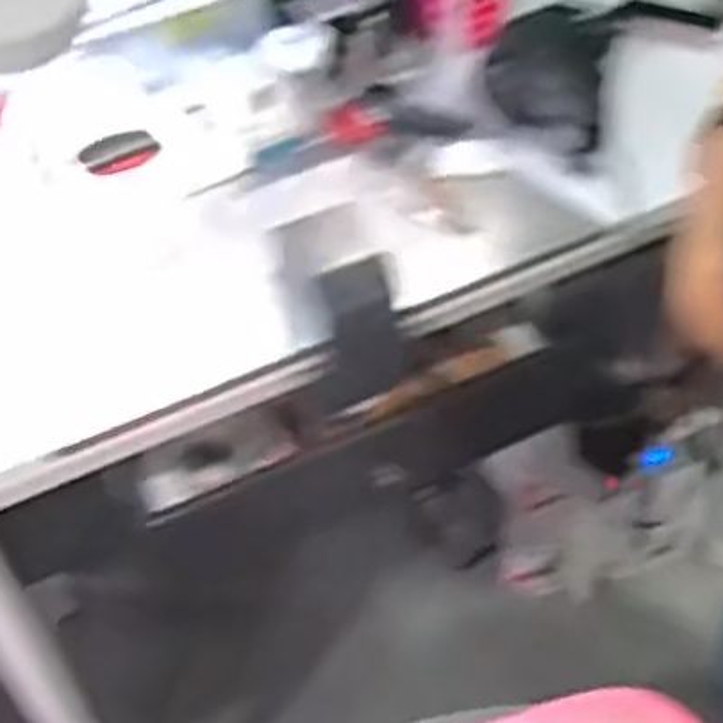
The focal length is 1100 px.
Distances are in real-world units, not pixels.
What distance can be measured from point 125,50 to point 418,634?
99.8cm

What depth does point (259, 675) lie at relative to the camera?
65.61 inches

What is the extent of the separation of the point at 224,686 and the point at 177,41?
92.0cm

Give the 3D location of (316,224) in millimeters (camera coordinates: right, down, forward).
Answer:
(-43, -134, 1094)

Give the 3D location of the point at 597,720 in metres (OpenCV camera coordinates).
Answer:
(0.221, 0.337, 1.004)

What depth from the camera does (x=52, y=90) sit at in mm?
1257

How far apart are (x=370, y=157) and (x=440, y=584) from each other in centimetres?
78.6

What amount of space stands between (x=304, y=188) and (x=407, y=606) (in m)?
0.752

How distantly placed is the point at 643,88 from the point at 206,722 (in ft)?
3.578

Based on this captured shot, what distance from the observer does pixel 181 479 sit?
3.845 feet

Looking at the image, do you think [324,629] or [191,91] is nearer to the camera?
[191,91]

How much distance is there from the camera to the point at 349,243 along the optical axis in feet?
3.749

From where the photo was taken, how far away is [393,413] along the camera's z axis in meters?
1.279

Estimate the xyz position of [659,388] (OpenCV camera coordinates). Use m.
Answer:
(0.403, 0.037, 1.476)

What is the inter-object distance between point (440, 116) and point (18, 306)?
574 mm

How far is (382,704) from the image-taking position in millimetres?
1774

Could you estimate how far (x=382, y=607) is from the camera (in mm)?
1746

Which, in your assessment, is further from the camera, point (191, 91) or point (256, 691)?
point (256, 691)

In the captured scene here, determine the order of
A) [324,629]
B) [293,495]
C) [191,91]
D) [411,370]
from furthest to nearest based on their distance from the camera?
[324,629], [293,495], [191,91], [411,370]

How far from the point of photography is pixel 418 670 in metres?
1.786

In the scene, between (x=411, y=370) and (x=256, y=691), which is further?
(x=256, y=691)

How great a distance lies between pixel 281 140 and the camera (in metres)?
1.298

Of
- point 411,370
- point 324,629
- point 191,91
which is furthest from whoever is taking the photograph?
point 324,629
